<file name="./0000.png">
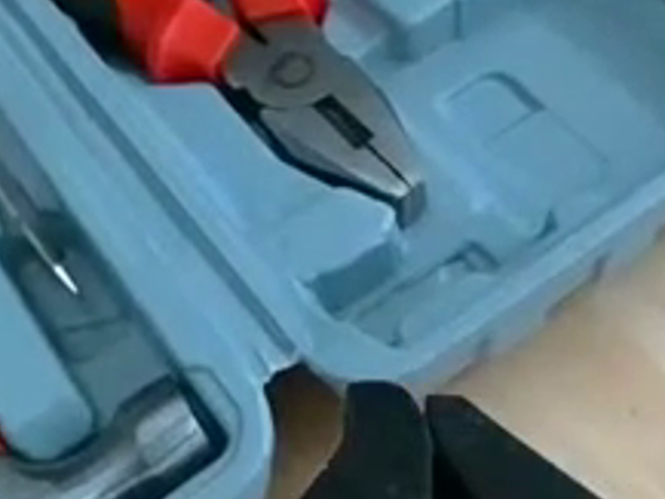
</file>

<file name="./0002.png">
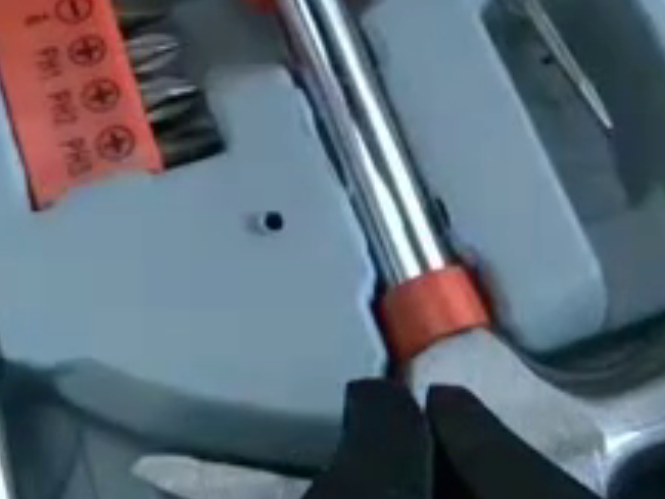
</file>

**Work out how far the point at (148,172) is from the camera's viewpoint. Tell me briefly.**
Estimated at 129mm.

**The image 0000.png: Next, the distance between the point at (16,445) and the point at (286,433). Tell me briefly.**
Somewhere around 47mm.

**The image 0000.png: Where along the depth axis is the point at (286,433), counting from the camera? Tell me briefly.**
Looks like 180mm.

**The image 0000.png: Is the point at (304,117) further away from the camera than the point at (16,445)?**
Yes

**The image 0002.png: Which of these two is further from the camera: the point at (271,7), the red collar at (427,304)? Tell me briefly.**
Looks like the point at (271,7).

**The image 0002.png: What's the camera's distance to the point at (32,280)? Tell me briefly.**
Estimated at 123mm.

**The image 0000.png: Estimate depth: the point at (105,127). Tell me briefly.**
Around 197mm.

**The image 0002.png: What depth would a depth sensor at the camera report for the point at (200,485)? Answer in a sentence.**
Its depth is about 116mm.

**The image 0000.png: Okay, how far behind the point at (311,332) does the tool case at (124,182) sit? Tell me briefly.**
Roughly 25mm.

